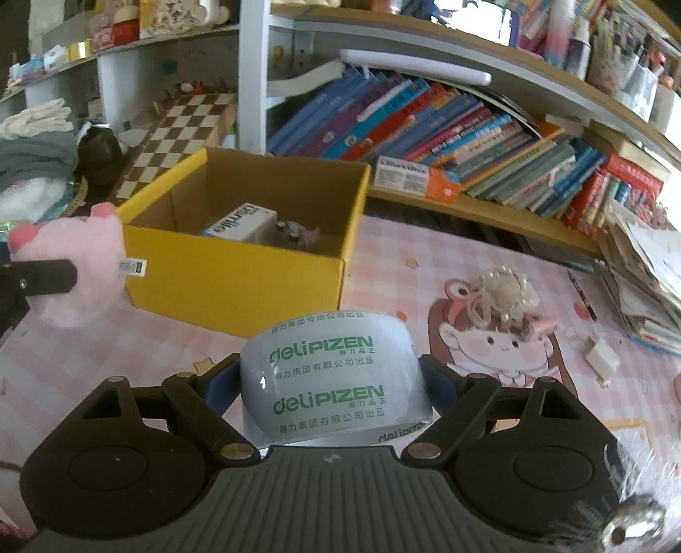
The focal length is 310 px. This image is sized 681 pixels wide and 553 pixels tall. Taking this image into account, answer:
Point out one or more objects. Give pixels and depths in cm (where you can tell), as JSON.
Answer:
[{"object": "plush paw toy", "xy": [100, 259], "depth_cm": 15.2}, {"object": "white charger plug", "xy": [602, 357]}, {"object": "white carton", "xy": [240, 223], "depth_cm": 39.1}, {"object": "pearl hair accessory", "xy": [502, 298], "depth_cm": 36.1}, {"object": "pink clip", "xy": [542, 326], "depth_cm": 33.1}, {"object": "yellow box", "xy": [238, 280], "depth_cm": 25.8}]

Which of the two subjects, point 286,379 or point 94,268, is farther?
point 94,268

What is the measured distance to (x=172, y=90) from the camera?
0.677 metres

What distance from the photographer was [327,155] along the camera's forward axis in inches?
21.70

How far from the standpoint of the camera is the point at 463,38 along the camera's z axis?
31.9 centimetres

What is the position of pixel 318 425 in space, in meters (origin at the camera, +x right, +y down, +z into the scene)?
(-0.003, 0.042, 0.087)

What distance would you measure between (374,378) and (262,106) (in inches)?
18.54

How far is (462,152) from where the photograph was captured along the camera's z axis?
497mm

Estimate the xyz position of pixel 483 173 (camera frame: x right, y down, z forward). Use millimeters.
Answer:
(280, -199, 505)

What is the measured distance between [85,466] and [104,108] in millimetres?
802

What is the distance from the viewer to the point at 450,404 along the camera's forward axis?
0.092 meters

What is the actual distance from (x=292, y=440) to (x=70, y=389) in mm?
302

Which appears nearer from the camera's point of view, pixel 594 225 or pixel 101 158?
pixel 101 158

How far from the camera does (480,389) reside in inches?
3.11

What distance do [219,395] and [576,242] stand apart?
66.6 centimetres

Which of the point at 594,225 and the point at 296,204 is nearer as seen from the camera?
the point at 296,204

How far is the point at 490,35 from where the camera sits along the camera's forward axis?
0.325 m

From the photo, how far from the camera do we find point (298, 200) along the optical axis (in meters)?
0.430
